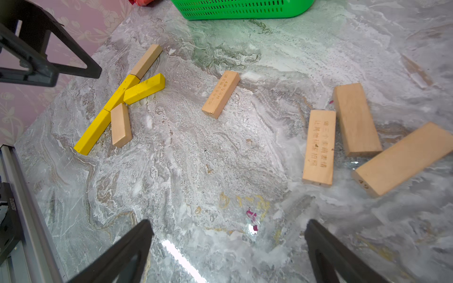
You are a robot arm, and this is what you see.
Reaching the slanted wood block at (x=359, y=134) means the fingers travel 12.8 cm to the right, 2.3 cm up and 7.8 cm forward.
The plain wood block at (x=318, y=167) is positioned to the gripper's right.
You point straight at the slanted yellow block at (x=153, y=85) after moving 14.6 cm to the left and 3.7 cm up.
Measured along the approach axis, the fingertips are short of the slanted yellow block at (x=153, y=85) by 25.8 cm.
